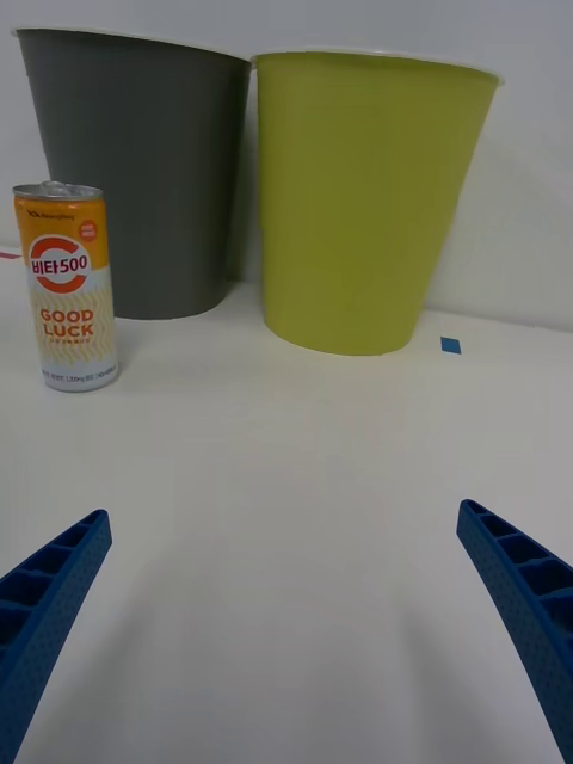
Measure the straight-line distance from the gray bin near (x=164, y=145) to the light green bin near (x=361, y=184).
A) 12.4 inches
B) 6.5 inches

B)

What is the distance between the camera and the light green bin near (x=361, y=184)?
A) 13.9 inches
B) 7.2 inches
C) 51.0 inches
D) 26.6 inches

A)

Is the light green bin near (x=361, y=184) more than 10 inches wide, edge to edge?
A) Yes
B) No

B)

